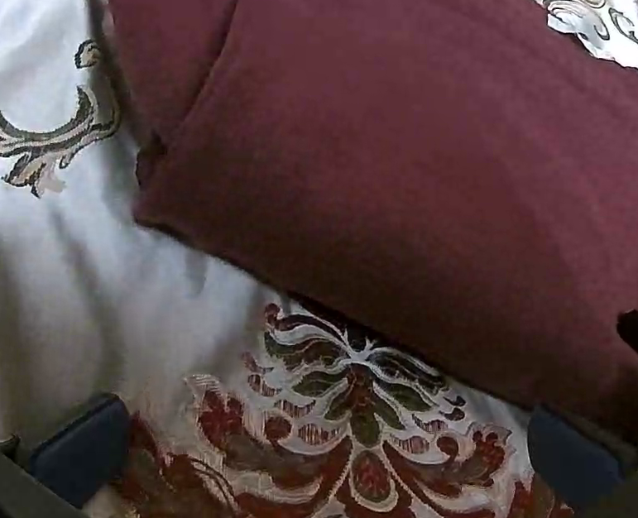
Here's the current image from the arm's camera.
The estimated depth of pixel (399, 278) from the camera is 208 mm.
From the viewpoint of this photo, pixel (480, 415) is 204 mm away.
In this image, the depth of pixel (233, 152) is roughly 182 mm.
